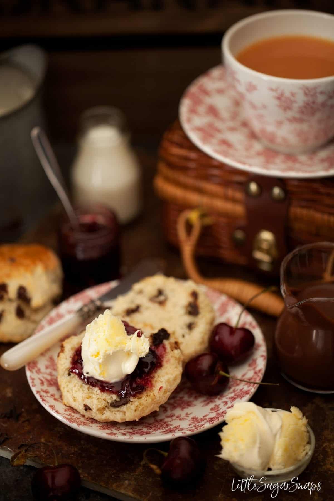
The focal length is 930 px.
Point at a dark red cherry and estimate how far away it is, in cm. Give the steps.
Pixel: (183, 461)
Opposite edges: (174, 483), (191, 438)
Apparent span = sqrt((191 - 174)**2 + (483 - 438)**2) = 48 px
Real span ~ 2.9 cm
Depth = focal length * real span / apparent span = 930 * 2.9 / 48 = 56.2 cm
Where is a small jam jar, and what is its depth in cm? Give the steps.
Pixel: (90, 247)
Opposite edges: (84, 287), (96, 204)
Apparent span = sqrt((96 - 84)**2 + (287 - 204)**2) = 84 px
Real span ~ 6.5 cm
Depth = focal length * real span / apparent span = 930 * 6.5 / 84 = 72.0 cm
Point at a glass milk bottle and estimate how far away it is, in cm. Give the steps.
Pixel: (107, 164)
Opposite edges: (95, 107), (122, 222)
Apparent span = sqrt((122 - 95)**2 + (222 - 107)**2) = 118 px
Real span ~ 10.1 cm
Depth = focal length * real span / apparent span = 930 * 10.1 / 118 = 79.6 cm
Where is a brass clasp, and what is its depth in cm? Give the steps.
Pixel: (265, 250)
Opposite edges: (264, 229), (265, 270)
Apparent span = sqrt((265 - 264)**2 + (270 - 229)**2) = 41 px
Real span ~ 3.1 cm
Depth = focal length * real span / apparent span = 930 * 3.1 / 41 = 70.3 cm
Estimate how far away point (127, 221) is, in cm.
81.8
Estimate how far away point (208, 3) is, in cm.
82.2
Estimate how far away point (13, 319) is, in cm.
67.7
